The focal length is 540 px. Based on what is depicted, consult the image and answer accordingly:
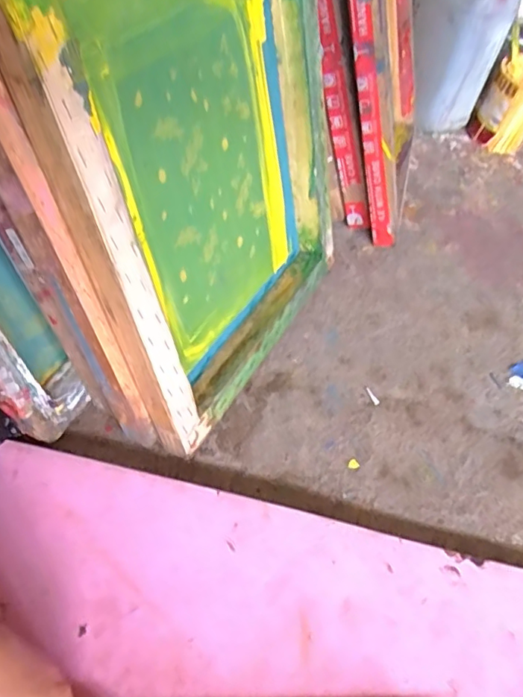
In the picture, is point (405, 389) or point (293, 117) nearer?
point (293, 117)

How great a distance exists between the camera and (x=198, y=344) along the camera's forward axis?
0.60 m

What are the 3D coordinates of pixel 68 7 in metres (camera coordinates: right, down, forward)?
(-0.120, -0.212, 0.320)

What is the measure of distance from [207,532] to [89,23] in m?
0.44

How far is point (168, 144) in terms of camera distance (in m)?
0.47

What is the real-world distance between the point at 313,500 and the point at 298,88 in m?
0.45

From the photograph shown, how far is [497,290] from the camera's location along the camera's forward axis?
0.80 metres

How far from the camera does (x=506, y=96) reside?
0.93 metres

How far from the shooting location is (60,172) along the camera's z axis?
348mm

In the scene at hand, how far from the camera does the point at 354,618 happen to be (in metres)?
0.51

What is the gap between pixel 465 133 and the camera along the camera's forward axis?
101.2 cm

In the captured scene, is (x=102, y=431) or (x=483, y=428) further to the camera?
(x=483, y=428)

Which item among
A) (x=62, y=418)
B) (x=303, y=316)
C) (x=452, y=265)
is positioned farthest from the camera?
(x=452, y=265)

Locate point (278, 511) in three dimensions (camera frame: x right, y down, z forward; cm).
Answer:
(1.6, 16.2, 55.2)

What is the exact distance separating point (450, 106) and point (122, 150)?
731 millimetres

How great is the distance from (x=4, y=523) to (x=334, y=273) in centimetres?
51.6

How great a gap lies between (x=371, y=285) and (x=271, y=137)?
0.861ft

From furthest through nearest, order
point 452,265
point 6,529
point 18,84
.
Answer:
point 452,265, point 6,529, point 18,84

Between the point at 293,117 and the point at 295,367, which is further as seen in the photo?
the point at 295,367

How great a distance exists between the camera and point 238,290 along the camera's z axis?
634 millimetres

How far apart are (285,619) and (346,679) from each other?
0.223 feet

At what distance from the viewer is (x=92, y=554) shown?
505 mm

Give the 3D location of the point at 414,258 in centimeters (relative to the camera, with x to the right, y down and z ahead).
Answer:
(22.5, -13.4, 80.4)
